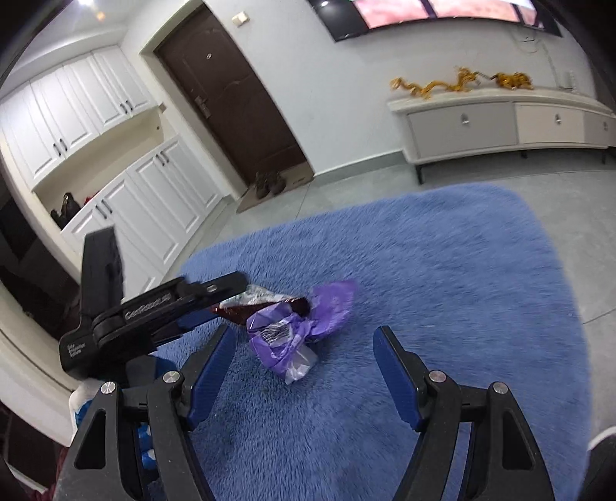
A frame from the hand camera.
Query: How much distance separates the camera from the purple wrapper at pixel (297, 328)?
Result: roughly 17.1 cm
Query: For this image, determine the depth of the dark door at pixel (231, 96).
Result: roughly 165.5 cm
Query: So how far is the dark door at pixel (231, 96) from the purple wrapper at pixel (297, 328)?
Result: roughly 227.0 cm
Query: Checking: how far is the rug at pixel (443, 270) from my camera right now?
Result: roughly 17.3 cm
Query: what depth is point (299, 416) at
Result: roughly 15.1 cm
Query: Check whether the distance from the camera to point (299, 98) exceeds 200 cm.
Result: no
